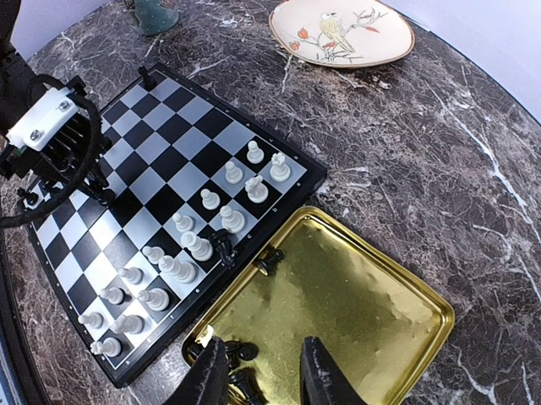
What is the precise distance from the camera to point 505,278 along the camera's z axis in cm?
21.0

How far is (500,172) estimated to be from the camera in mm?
251

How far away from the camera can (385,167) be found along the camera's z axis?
27.1 cm

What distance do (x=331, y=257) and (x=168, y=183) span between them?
0.17 m

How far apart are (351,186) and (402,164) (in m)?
0.06

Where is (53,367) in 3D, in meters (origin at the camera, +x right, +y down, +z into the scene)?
(-0.229, 0.180, 0.224)

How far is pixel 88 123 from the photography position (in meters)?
0.14

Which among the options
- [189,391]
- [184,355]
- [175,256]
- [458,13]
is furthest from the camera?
[458,13]

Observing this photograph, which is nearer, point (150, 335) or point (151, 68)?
point (150, 335)

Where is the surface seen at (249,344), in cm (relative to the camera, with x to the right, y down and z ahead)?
(-1.1, 11.6, 21.9)

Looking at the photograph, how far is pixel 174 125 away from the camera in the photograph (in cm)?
30.1

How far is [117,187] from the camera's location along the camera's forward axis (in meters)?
0.28

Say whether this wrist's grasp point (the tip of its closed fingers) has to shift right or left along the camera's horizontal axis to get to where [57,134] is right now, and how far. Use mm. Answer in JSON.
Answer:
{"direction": "left", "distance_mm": 120}

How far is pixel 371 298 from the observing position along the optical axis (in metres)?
0.22

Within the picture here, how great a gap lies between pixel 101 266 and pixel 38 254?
0.10m

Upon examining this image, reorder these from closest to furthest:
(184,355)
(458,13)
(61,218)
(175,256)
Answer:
(184,355) < (175,256) < (61,218) < (458,13)

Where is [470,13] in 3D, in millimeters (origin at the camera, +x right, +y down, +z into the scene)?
(307, -281, 286)

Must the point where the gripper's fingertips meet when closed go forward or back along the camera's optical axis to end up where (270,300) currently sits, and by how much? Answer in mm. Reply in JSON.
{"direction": "forward", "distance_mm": 140}

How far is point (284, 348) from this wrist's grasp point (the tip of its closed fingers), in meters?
0.14

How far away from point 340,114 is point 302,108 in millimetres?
43

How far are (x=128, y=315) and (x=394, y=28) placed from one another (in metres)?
0.47

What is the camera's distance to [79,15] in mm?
533

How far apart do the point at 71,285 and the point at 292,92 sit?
0.32 meters

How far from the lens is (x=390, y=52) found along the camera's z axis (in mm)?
311

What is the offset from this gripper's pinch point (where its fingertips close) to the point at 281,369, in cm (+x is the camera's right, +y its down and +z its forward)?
(1.5, 8.4, 11.7)

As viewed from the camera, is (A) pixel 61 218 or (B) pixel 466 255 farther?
(A) pixel 61 218

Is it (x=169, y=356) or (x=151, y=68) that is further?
(x=151, y=68)
